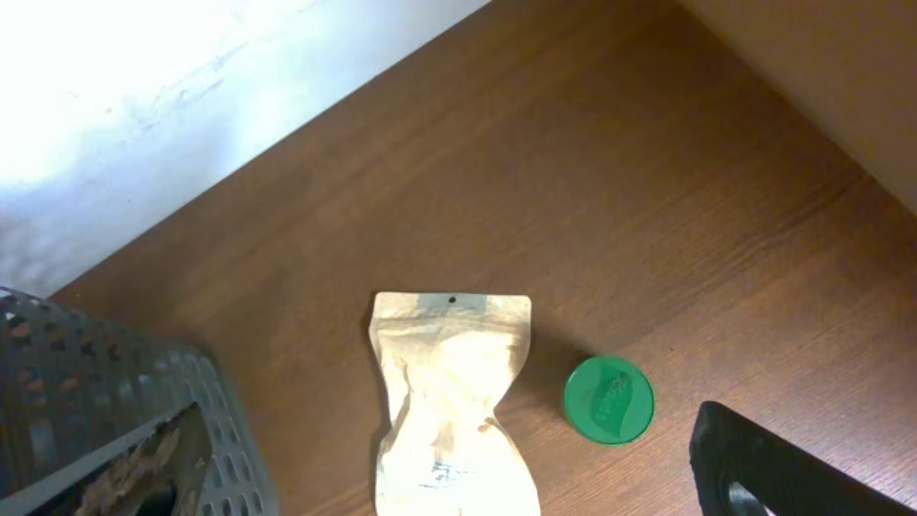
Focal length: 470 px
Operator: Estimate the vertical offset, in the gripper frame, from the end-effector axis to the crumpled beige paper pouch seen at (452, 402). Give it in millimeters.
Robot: down by 215 millimeters
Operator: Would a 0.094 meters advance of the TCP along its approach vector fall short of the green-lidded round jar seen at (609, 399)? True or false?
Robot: true
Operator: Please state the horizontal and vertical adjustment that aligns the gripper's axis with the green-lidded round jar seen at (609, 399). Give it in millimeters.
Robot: right by 115 millimeters, then down by 170 millimeters
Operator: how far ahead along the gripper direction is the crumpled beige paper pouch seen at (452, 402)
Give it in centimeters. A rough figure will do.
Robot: 25 centimeters
